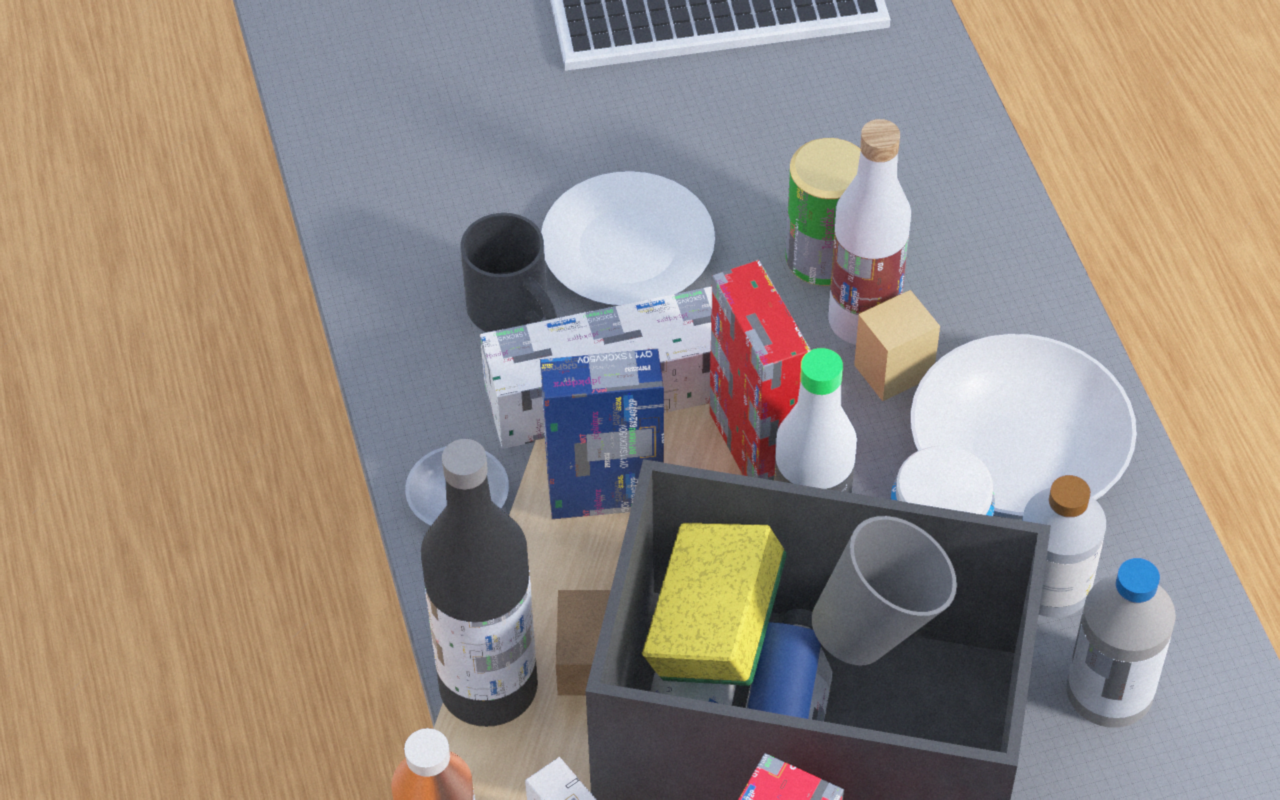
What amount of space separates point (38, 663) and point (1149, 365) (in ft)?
4.223

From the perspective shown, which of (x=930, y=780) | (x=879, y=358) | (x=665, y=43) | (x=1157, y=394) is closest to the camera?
(x=930, y=780)

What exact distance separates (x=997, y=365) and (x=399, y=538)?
50.9 centimetres

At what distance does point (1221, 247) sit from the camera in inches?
126.76

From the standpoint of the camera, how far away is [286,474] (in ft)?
9.968

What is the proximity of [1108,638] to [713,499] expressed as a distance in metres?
0.304

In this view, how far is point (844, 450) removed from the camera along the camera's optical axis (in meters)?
2.025

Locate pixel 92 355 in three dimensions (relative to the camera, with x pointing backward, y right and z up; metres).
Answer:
(-3.141, -0.634, 0.052)

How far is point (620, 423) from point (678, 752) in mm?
280

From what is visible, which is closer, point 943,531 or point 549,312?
point 943,531

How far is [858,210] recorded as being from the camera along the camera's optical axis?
2152 mm

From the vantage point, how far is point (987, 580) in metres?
2.015

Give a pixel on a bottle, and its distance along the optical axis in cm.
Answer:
(869, 233), 215.9 cm

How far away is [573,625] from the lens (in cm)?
205.5

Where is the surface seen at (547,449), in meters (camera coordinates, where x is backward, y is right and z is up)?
(-2.090, -0.071, -0.038)

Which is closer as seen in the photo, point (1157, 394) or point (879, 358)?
point (879, 358)

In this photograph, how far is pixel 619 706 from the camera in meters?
1.886

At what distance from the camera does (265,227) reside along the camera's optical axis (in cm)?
325.3
